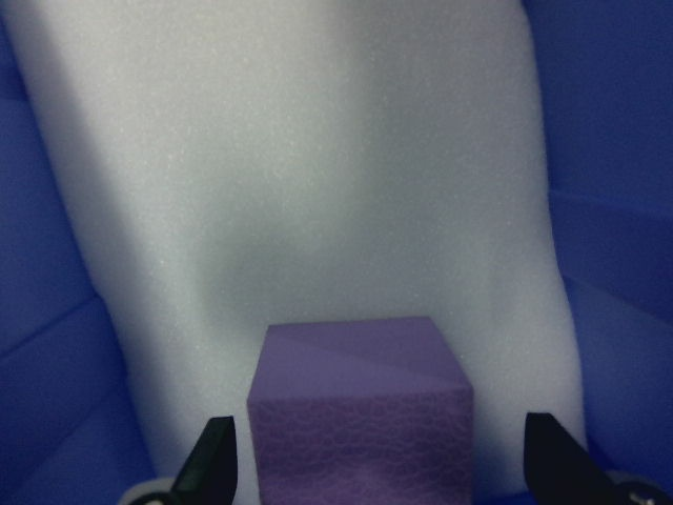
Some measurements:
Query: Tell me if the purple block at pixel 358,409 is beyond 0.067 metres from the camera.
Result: Yes
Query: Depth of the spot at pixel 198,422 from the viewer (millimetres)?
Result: I'd estimate 189 millimetres.
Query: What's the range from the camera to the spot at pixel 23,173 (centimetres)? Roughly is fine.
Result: I'd say 16 centimetres.
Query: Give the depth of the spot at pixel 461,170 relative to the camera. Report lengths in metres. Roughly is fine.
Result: The spot at pixel 461,170 sits about 0.17 metres away.
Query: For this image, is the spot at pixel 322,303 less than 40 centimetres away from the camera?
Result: Yes
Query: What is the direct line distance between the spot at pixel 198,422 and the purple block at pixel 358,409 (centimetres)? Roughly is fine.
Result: Best guess: 8 centimetres.
